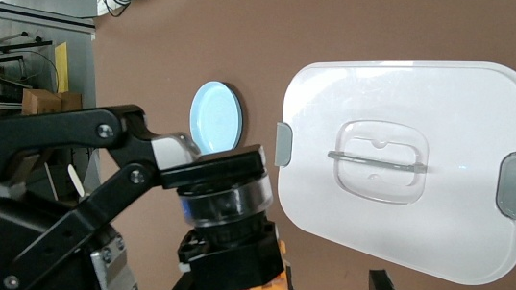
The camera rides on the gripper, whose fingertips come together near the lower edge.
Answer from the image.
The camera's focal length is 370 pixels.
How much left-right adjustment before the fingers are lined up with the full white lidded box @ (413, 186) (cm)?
right: 13.3

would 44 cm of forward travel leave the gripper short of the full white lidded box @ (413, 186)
No.

